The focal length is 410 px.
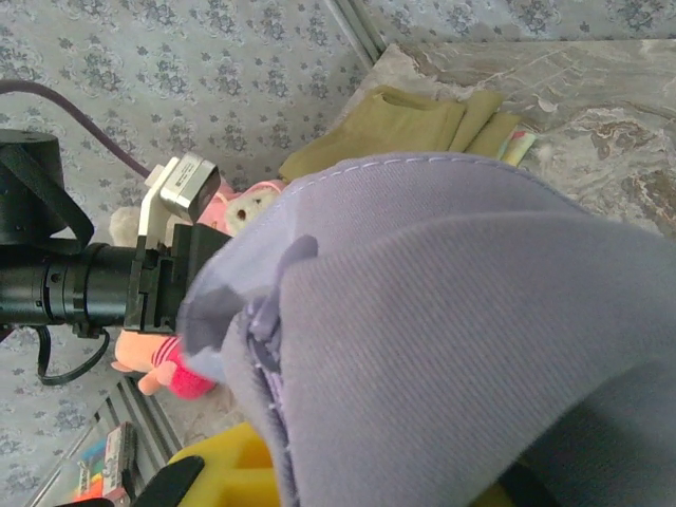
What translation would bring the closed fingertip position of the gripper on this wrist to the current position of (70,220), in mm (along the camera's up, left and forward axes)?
(57, 170, 163)

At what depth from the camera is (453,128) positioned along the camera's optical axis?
456 millimetres

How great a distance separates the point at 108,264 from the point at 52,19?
0.393m

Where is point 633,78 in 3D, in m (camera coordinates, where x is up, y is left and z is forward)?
(0.188, -0.315, 0.438)

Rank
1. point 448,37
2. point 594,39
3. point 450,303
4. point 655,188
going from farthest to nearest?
1. point 448,37
2. point 594,39
3. point 655,188
4. point 450,303

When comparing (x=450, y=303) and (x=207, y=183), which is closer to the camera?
(x=450, y=303)

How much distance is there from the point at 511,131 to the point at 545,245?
0.433 metres

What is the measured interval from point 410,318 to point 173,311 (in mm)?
208

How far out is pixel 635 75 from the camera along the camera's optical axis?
0.438 metres

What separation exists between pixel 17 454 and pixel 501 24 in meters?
0.942

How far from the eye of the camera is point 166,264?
0.782 ft

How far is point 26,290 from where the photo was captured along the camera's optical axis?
9.98 inches

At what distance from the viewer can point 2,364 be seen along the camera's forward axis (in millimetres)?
564

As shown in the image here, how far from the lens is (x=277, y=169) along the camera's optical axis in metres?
0.739

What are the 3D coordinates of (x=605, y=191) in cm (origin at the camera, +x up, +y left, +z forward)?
(6.1, -25.9, 39.8)

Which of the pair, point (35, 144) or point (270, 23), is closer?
point (35, 144)

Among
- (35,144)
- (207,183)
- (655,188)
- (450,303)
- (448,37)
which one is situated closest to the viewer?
(450,303)

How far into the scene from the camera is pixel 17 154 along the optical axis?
22.9cm

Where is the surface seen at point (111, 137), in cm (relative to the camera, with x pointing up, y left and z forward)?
(15.7, 30.9, 55.4)

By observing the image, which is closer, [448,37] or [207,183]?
[207,183]

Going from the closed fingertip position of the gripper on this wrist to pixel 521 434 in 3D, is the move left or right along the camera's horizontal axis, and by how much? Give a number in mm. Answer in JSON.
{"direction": "right", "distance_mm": 22}

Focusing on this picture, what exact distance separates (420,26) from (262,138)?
1.024 feet

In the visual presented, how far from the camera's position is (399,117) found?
522 millimetres

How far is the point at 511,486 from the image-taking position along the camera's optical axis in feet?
0.182

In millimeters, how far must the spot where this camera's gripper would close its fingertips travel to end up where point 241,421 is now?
463

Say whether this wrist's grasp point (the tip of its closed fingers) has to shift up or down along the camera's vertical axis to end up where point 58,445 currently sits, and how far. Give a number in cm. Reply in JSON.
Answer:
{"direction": "down", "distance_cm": 27.4}

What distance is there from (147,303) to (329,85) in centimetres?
61.9
